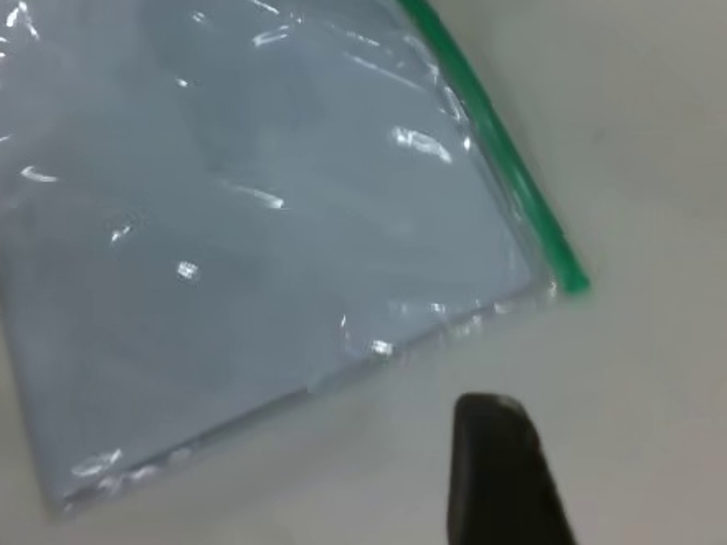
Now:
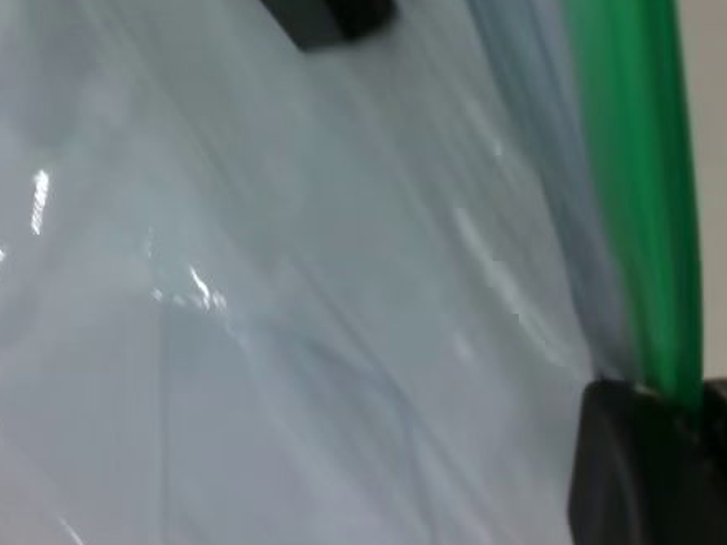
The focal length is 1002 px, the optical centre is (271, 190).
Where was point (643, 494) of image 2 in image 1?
on the gripper
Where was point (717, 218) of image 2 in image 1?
out of view
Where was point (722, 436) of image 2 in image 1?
on the gripper
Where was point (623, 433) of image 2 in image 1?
on the gripper
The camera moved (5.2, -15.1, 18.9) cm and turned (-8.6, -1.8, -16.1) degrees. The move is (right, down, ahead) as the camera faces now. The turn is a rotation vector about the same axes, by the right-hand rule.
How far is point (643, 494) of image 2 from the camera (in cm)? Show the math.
Same point in image 1: it moves with the camera, so can't triangulate
Estimated depth ≈ 9.7 cm
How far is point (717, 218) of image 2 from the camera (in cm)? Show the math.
Same point in image 1: out of view, so can't triangulate
Estimated depth ≈ 20.8 cm
